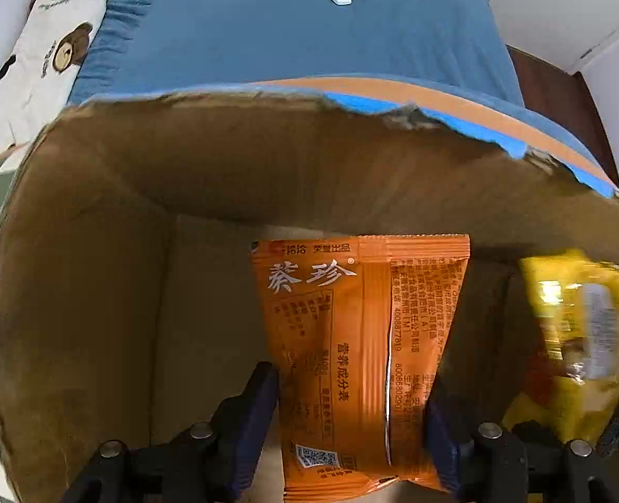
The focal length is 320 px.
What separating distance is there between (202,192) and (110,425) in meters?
0.123

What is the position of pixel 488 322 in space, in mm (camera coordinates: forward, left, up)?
(157, -100, -38)

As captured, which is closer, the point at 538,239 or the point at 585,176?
the point at 585,176

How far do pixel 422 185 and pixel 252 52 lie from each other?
0.725 meters

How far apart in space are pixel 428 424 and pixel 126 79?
34.43 inches

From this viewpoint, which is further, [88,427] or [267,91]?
[88,427]

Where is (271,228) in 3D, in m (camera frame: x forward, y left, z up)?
(0.166, 0.020, 0.012)

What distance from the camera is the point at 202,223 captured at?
0.168 metres

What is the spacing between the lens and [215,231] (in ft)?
0.548

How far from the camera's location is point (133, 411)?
139 mm

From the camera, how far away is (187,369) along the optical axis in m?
0.156

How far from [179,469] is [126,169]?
0.370 ft

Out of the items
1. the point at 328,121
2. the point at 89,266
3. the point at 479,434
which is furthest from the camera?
the point at 89,266

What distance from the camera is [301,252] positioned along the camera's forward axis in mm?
94

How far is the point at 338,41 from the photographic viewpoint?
2.178ft

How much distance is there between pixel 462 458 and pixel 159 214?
6.57 inches

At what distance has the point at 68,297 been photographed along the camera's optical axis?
0.100 m

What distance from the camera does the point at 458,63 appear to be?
0.669m

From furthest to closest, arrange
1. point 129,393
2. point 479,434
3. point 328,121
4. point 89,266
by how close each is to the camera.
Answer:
1. point 129,393
2. point 89,266
3. point 328,121
4. point 479,434

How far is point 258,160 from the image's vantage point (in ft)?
0.357

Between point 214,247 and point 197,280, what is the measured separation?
0.065 ft

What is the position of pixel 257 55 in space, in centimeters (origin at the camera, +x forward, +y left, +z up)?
(64.5, 13.2, 46.3)

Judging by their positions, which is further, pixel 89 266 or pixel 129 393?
pixel 129 393
